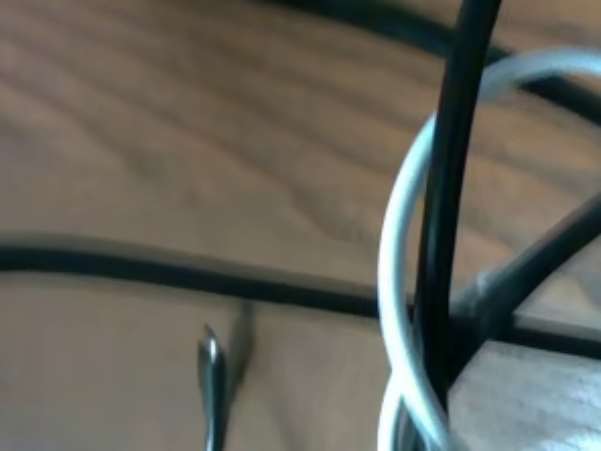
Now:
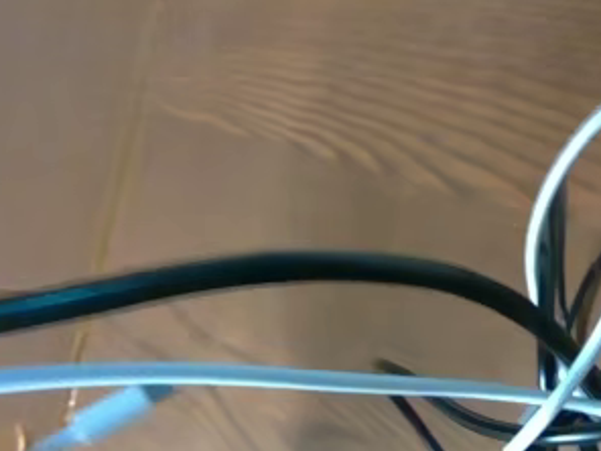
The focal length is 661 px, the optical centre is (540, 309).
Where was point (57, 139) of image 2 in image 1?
out of view
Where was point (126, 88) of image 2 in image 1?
out of view
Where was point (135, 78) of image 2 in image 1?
out of view
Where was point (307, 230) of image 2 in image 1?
out of view
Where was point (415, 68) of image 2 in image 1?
out of view
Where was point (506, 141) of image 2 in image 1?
[47, 40]
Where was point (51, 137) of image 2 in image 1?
out of view
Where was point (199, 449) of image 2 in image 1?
out of view
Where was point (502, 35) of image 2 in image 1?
out of view
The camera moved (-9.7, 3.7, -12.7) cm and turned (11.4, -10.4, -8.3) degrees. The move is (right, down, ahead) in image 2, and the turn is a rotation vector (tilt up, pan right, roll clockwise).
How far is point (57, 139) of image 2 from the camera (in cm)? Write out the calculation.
In image 1: out of view, so can't triangulate
Depth by eye ~ 75.0 cm
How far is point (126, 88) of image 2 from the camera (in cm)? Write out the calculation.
In image 1: out of view, so can't triangulate
Depth by eye ~ 78.3 cm
